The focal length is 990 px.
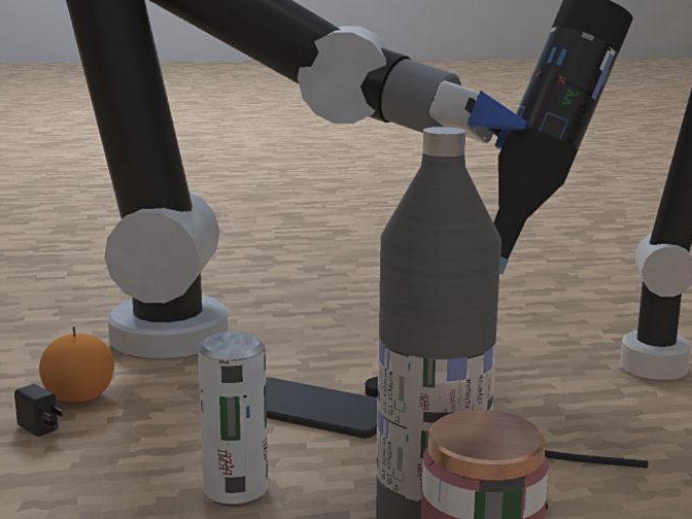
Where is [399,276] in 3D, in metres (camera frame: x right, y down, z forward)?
(0.037, 0.012, 0.696)

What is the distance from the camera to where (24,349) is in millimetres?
1122

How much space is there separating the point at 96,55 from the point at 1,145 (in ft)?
4.565

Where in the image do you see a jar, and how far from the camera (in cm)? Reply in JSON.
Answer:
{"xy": [484, 468], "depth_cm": 62.8}

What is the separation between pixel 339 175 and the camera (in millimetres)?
2023

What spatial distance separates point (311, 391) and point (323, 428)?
7.1cm

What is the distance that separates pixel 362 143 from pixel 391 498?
168.7 centimetres

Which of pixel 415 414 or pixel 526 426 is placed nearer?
pixel 526 426

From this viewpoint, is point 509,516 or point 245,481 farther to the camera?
point 245,481

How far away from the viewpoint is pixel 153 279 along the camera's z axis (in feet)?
3.527

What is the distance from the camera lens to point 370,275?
138.8 cm

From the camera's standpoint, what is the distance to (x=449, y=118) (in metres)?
1.058

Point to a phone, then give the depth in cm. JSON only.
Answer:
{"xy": [321, 408], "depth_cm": 96.0}

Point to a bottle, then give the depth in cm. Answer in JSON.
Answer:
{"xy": [556, 110], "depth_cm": 100.9}

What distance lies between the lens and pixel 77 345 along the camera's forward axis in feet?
3.171

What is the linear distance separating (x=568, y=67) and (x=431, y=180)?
0.388m

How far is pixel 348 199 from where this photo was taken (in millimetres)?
1825

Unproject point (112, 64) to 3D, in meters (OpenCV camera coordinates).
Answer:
(-0.241, -0.202, 1.027)

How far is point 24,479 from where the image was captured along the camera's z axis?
84.5 centimetres
